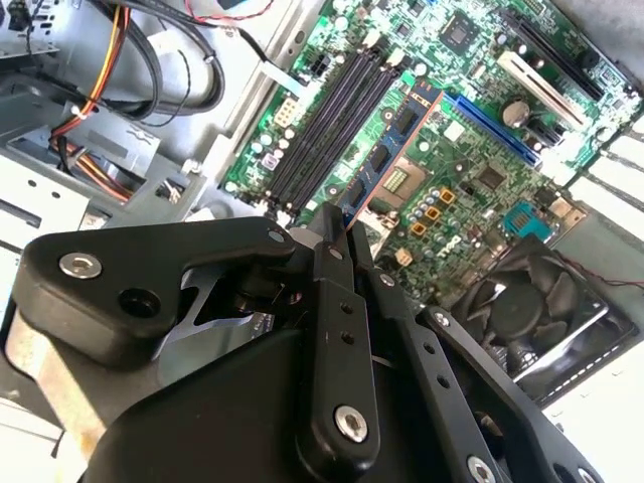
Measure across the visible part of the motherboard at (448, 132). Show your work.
Actual size ≈ 25.2 cm
Opposite edges: (303, 49), (581, 208)
Apparent size = √((581 − 303)² + (208 − 49)²) = 320 px
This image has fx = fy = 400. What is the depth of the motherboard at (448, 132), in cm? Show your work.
Distance from the camera = focal length × actual size ÷ apparent size = 400 × 25.2 ÷ 320 = 31.5 cm
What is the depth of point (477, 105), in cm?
30.4
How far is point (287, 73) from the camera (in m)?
0.288
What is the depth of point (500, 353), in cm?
27.5
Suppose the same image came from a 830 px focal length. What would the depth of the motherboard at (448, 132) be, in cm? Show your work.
Distance from the camera = focal length × actual size ÷ apparent size = 830 × 25.2 ÷ 320 = 65.4 cm
